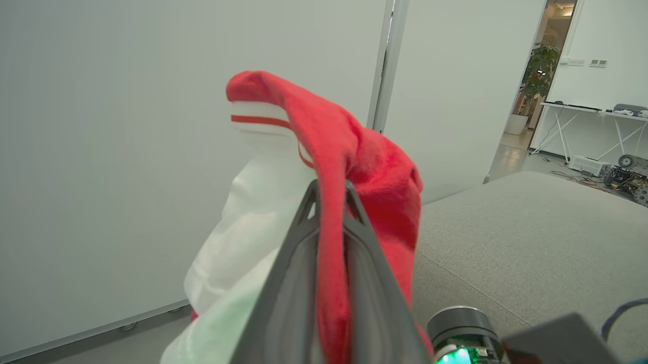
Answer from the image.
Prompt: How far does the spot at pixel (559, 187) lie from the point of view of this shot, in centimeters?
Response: 86.3

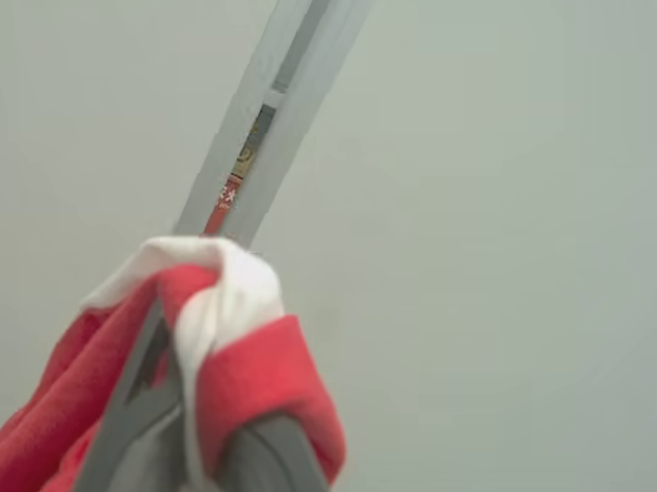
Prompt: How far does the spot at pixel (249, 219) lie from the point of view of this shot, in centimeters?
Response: 65.2

